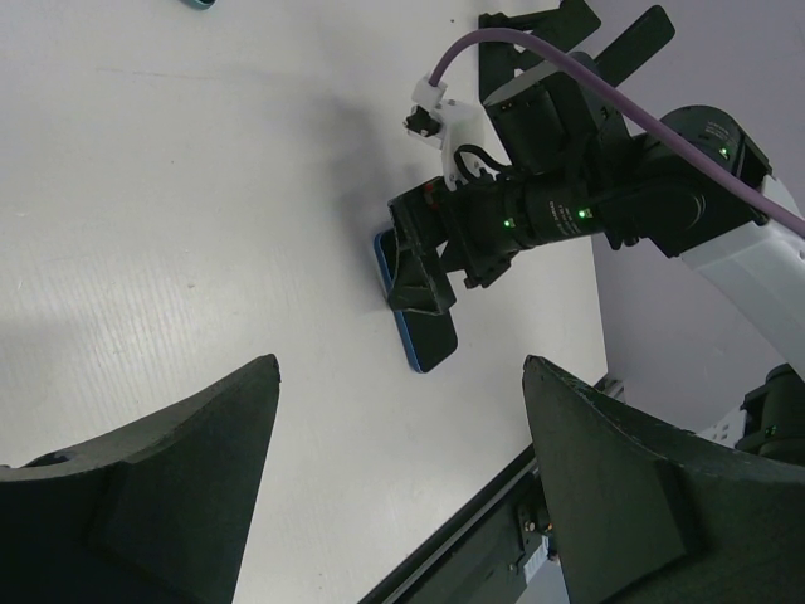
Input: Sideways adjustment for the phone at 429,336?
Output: It comes to 2.6 centimetres to the right.
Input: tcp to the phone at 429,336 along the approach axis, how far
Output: Looks like 21.4 centimetres.
